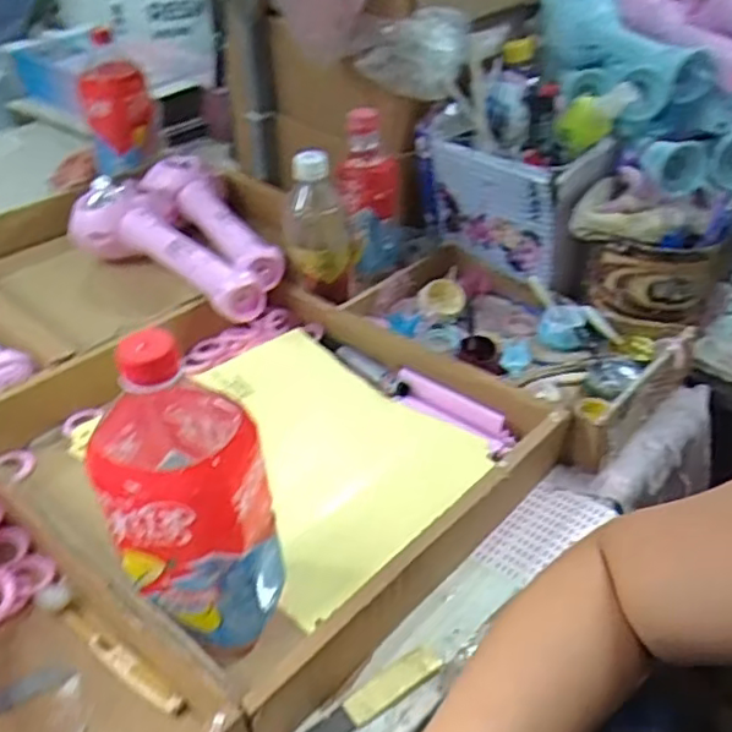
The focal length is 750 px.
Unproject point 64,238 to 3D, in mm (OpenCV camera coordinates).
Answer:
(-361, -153, 893)

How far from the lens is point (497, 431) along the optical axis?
2.088ft

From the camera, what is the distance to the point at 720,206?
0.70 meters

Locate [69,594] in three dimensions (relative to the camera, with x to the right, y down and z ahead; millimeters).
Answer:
(-204, 157, 512)

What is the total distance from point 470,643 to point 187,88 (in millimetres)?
984

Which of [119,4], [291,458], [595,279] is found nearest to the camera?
[291,458]

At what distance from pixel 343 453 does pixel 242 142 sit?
57.6 cm

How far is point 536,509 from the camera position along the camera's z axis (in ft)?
1.94

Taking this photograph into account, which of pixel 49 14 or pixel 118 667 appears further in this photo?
pixel 49 14

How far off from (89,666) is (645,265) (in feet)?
1.93

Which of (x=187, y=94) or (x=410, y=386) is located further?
(x=187, y=94)

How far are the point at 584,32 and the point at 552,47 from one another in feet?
0.12

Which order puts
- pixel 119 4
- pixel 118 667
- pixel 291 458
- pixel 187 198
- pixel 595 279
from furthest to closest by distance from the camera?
pixel 119 4 → pixel 187 198 → pixel 595 279 → pixel 291 458 → pixel 118 667

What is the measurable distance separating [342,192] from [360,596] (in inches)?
17.16

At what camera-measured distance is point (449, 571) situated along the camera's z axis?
1.743ft

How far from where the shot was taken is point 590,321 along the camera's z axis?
30.26 inches

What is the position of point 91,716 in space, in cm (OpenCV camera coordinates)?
(-16.7, 21.3, 45.3)

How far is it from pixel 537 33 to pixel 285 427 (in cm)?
58.3

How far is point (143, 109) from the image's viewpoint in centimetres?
110.1

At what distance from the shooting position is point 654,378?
25.75 inches

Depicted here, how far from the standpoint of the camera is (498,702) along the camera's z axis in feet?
1.10

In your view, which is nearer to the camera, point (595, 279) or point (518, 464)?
point (518, 464)

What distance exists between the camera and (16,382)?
658mm
